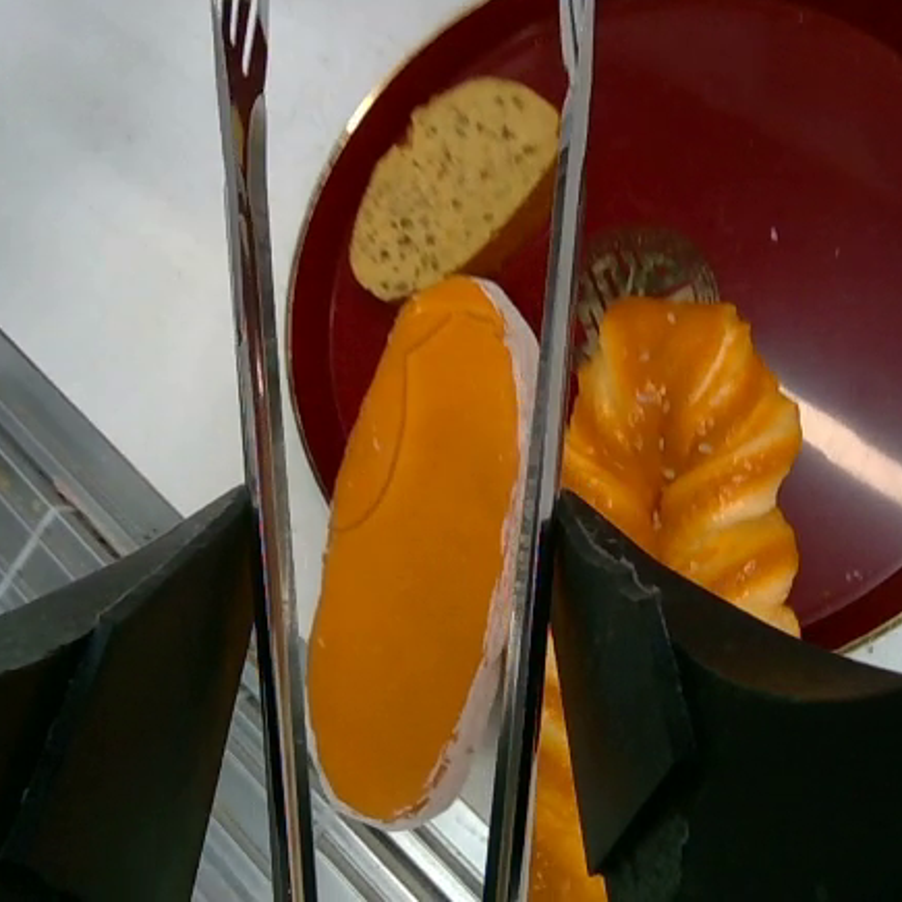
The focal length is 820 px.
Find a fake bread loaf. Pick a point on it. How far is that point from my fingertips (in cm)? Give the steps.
Where the fingertips would meet: pixel (403, 507), depth ≈ 14.9 cm
Fake bread loaf: pixel (407, 641), depth ≈ 28.5 cm
Ahead = object depth − fingertip depth = 28.5 − 14.9 = 13.6 cm
Right of the fingertips ≈ -0.4 cm
Down from the fingertips ≈ 6.3 cm
Total distance = √(ahead² + right² + down²) = √(13.6² + (-0.4)² + 6.3²) = 15.0 cm
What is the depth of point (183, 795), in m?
0.103
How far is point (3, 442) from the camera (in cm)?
46.6
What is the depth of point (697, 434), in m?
0.282
